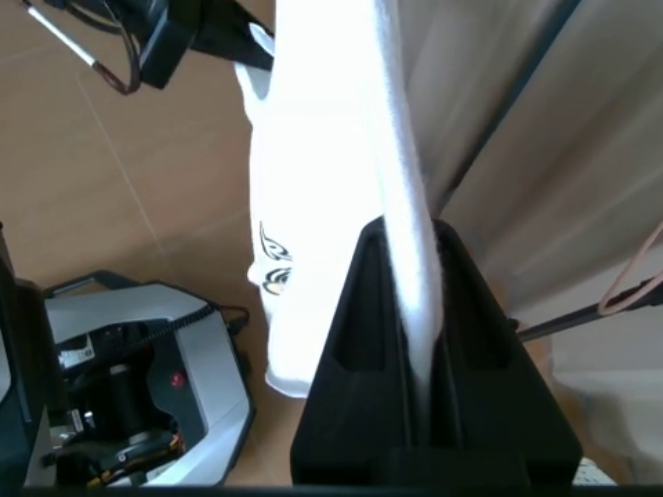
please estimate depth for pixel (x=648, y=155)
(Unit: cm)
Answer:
70
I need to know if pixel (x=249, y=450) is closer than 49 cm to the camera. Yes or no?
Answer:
no
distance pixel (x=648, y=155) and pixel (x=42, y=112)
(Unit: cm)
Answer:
163
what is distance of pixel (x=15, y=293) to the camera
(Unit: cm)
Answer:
45
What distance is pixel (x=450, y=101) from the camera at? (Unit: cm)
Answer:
118
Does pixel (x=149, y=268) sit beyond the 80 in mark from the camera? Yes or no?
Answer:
no
